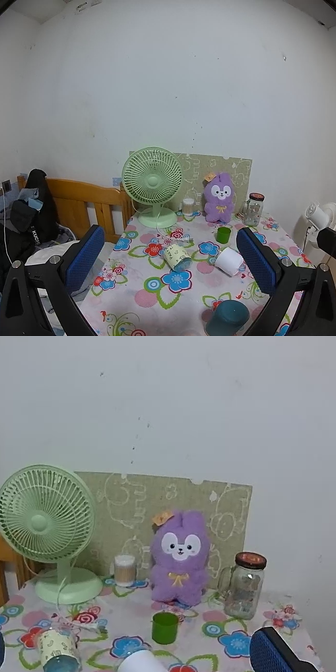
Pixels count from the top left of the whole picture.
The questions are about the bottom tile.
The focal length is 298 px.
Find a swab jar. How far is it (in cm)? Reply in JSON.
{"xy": [124, 570], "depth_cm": 76.4}
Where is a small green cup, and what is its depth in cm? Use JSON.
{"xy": [164, 627], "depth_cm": 54.2}
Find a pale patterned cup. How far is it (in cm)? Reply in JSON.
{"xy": [58, 653], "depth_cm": 43.7}
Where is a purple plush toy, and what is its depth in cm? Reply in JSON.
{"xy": [179, 556], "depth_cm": 67.3}
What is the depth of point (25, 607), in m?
0.661
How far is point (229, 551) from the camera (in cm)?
73.8
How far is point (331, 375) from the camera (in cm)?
52.7
